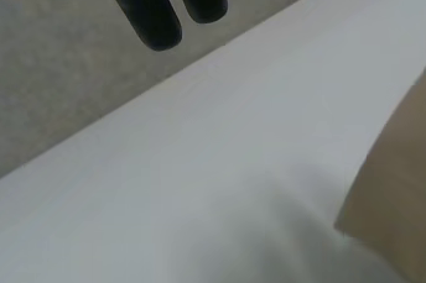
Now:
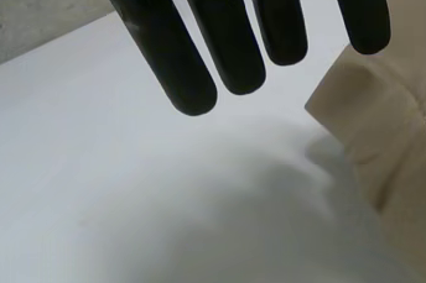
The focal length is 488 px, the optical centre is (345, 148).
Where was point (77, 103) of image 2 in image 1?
[246, 108]
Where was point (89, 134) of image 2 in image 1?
[263, 134]
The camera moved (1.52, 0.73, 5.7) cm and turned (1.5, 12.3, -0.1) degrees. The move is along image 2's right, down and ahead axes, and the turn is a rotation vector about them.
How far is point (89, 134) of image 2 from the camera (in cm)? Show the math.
Same point in image 1: (263, 134)
Lens distortion: small
Corrected for the turn = (263, 134) rotated by (-1.5, -12.3, 0.1) degrees = (150, 146)
Disparity in x = 150 - 89 = 61 px
Pixels from centre = 150 - 345 = -195 px
Depth = (focal length * move right - pixels from centre * move ahead) / disparity = (488 * 1.52 - (-195) * 5.7) / 61 = (741.76 - (-1111.5)) / 61 = 1853.26 / 61 = 30.4 cm
